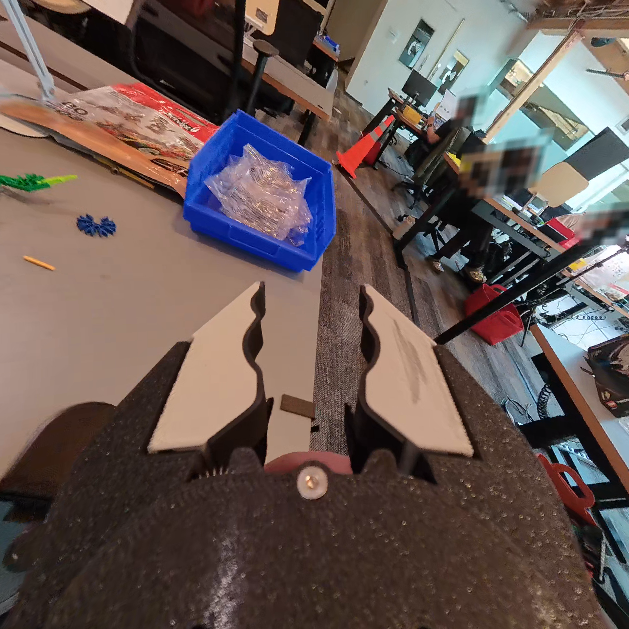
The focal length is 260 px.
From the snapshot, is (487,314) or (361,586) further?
(487,314)

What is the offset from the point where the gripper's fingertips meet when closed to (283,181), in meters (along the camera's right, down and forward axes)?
(-0.059, -0.238, 0.348)

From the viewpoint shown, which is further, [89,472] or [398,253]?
[398,253]

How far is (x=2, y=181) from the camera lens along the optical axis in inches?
11.39

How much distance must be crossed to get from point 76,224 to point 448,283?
2836 mm

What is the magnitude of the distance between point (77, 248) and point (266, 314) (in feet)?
0.753

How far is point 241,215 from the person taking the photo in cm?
42.4

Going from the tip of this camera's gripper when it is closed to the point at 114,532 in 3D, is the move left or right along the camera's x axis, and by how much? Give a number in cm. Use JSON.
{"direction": "left", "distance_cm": 3.7}

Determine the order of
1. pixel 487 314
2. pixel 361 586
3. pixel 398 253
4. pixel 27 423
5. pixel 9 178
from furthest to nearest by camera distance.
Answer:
pixel 398 253 > pixel 487 314 > pixel 9 178 > pixel 27 423 > pixel 361 586

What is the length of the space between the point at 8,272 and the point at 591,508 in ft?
8.744

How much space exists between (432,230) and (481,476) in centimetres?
319.7

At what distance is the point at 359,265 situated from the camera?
2027 mm

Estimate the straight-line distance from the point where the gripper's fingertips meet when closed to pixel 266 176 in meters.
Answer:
0.427

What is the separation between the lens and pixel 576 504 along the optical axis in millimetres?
1159

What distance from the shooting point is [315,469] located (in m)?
0.054

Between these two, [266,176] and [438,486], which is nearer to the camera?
[438,486]

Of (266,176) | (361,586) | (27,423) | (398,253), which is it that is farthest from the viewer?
(398,253)

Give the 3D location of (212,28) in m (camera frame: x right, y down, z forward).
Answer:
(-0.429, -1.202, 1.110)

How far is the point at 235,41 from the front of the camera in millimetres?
1098

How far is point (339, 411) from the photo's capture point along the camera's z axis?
1.194 m

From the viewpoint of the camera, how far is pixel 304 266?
0.430m

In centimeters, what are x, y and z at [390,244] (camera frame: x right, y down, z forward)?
(73.8, -67.8, 255.8)

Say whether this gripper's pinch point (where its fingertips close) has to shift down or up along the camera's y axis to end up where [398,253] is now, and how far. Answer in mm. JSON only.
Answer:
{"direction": "up", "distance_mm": 548}

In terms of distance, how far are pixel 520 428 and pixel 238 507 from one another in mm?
1364

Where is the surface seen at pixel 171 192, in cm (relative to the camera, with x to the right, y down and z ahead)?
(-23.6, -20.1, 43.4)

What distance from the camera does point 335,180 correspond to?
2.934m

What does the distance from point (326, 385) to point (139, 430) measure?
48.12 inches
